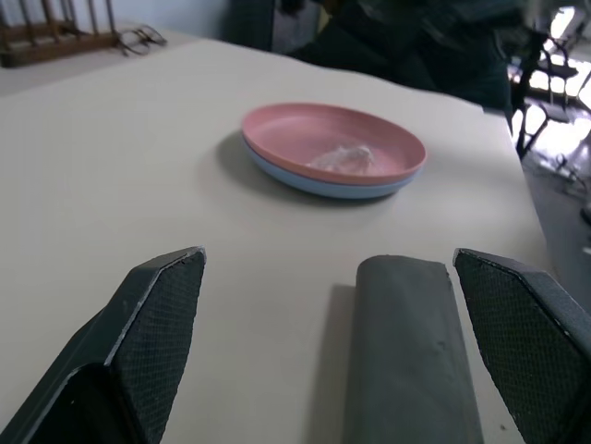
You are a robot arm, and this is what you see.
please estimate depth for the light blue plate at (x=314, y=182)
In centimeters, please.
~30.0 cm

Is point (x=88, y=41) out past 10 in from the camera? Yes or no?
yes

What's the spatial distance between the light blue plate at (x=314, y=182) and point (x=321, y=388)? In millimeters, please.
~164 mm

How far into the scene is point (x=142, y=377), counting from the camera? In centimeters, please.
~6.4 cm

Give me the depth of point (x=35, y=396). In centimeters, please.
~5.4 cm

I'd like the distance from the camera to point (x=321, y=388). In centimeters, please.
~18.5 cm

